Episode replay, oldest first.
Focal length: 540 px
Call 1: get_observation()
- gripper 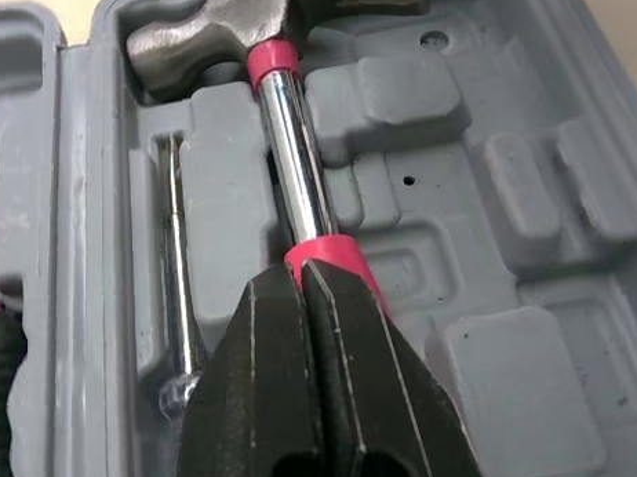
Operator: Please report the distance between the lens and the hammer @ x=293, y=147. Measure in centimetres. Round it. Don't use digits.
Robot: twelve centimetres
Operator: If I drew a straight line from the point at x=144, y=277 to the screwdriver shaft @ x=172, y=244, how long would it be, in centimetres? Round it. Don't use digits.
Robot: one centimetre
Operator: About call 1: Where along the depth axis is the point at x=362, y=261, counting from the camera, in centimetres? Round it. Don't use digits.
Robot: eleven centimetres
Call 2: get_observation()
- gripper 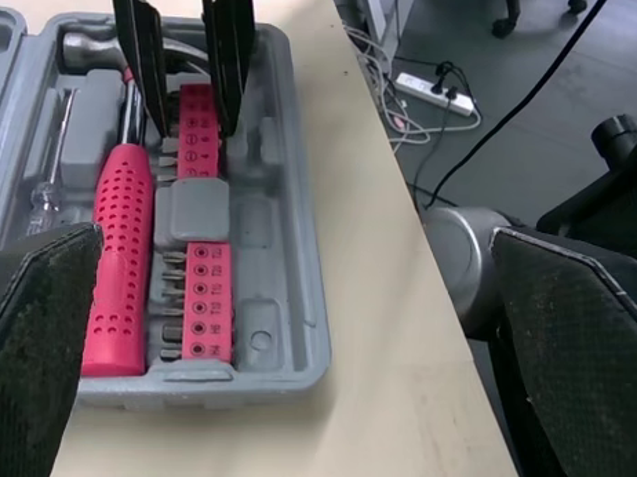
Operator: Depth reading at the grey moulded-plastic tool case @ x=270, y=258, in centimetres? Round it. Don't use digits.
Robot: twenty centimetres
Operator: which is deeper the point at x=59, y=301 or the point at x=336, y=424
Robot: the point at x=336, y=424
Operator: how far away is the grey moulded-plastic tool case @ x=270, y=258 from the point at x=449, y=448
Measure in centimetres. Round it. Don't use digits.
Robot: nine centimetres
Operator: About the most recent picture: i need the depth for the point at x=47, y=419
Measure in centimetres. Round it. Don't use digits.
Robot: seven centimetres
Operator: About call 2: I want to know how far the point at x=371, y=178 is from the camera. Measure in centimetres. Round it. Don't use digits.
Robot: twenty-five centimetres
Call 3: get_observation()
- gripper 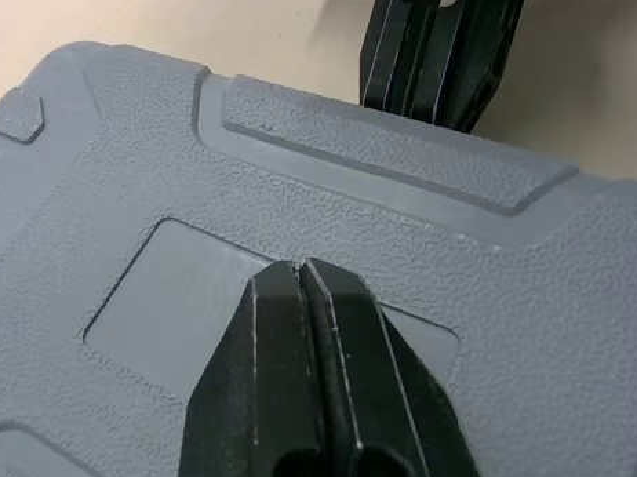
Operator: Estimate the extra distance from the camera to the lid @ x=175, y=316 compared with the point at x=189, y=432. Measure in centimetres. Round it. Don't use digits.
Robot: four centimetres
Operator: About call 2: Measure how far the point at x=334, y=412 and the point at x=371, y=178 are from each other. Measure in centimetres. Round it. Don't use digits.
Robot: twelve centimetres
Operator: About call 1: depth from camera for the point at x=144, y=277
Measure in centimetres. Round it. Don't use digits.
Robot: eleven centimetres
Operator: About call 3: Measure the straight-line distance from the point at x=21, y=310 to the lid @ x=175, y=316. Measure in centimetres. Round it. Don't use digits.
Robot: three centimetres
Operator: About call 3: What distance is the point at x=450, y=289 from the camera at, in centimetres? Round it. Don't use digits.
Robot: ten centimetres
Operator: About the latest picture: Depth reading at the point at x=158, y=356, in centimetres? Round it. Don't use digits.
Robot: ten centimetres
